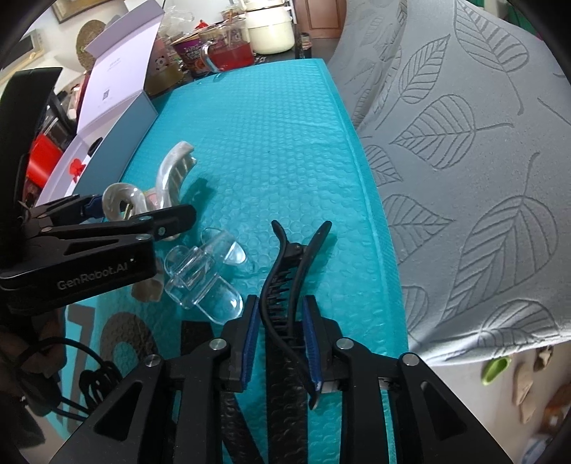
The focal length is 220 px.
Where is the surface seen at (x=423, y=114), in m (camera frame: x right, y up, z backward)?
(0.179, 0.164, -0.198)

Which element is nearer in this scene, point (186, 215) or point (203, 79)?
point (186, 215)

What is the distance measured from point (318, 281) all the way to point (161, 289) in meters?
0.101

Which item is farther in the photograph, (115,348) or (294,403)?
(115,348)

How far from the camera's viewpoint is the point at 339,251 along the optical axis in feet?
0.446

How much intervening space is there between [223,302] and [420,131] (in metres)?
0.288

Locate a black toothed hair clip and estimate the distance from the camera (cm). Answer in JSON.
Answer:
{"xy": [285, 271], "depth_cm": 13.2}

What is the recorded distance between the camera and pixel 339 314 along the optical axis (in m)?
0.120

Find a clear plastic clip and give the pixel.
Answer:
[207,271]

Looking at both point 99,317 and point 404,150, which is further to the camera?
point 404,150

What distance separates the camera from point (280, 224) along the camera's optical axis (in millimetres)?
153

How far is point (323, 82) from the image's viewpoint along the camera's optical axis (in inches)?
8.41

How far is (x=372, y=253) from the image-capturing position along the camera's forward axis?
0.130 m

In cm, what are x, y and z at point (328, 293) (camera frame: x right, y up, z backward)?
(2.8, -3.0, -12.7)

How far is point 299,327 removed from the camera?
119 mm

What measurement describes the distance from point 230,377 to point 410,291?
0.794 feet

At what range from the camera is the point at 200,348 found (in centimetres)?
7.3

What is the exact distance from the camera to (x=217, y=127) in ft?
0.720

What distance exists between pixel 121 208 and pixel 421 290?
306 millimetres
